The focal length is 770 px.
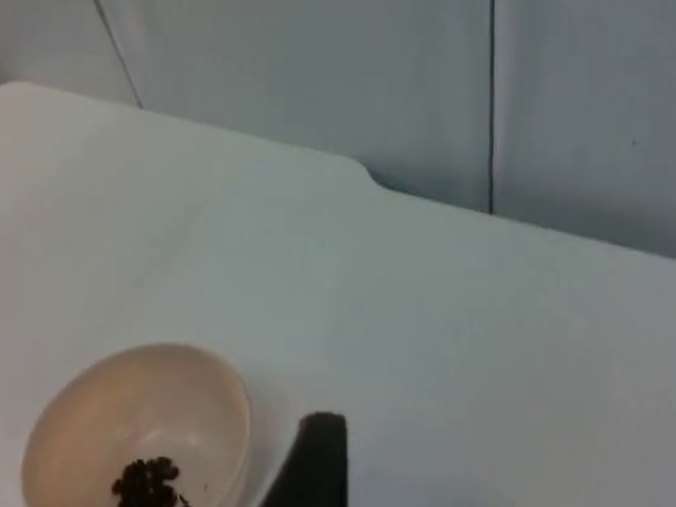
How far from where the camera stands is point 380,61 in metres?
0.639

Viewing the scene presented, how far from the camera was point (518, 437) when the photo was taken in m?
0.518

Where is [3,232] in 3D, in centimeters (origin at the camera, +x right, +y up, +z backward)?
(-32.2, 2.0, -73.9)

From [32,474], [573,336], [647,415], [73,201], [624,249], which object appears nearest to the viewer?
[32,474]

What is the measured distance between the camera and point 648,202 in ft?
2.017

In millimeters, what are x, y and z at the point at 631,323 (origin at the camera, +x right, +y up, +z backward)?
(215, -52, -572)

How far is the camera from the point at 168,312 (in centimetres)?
63.8

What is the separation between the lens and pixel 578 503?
48.2 cm

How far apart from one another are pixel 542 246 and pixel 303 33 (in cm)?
27.0

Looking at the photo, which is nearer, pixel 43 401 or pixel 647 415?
pixel 647 415

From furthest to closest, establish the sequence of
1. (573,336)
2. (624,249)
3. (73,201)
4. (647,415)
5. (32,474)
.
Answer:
(73,201), (624,249), (573,336), (647,415), (32,474)

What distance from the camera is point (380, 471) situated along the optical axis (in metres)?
0.514

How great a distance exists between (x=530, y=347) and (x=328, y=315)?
0.156 meters

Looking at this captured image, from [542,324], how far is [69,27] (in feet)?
1.857

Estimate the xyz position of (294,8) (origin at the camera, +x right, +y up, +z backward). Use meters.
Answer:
(-0.036, 0.205, -0.644)

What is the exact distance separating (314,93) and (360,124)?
50mm

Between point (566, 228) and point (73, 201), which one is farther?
point (73, 201)

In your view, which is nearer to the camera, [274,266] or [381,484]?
[381,484]

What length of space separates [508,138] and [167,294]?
1.031ft

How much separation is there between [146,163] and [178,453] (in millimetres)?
353

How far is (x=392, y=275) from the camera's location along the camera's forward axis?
63.5 cm

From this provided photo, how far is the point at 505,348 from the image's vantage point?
57.0 cm

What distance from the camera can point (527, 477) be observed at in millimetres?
498
